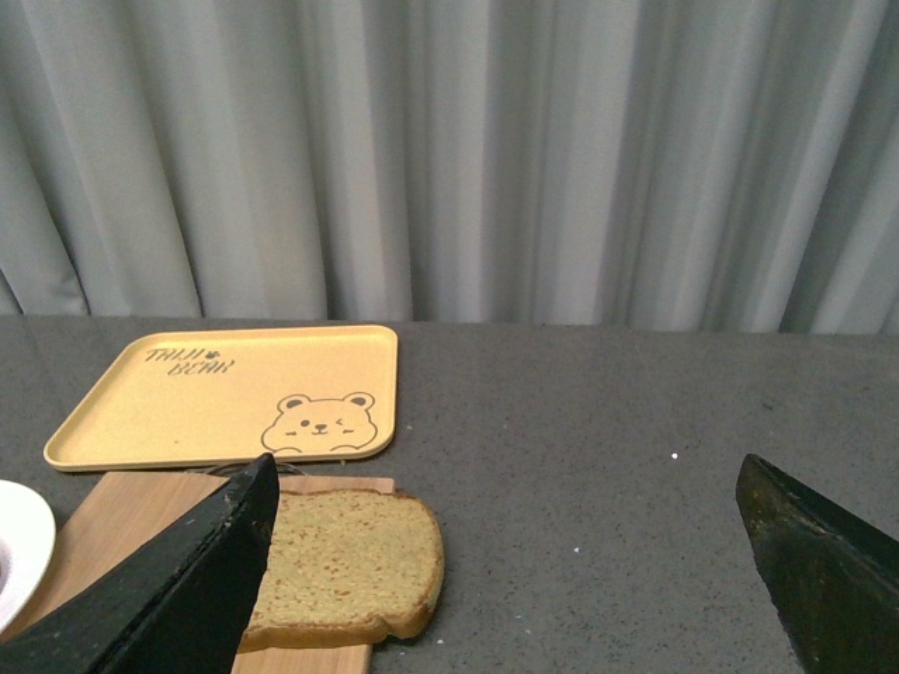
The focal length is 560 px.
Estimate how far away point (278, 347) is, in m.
0.66
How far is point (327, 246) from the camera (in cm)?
71.0
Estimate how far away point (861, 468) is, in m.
0.48
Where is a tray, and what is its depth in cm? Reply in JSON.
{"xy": [304, 393], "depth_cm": 57.6}
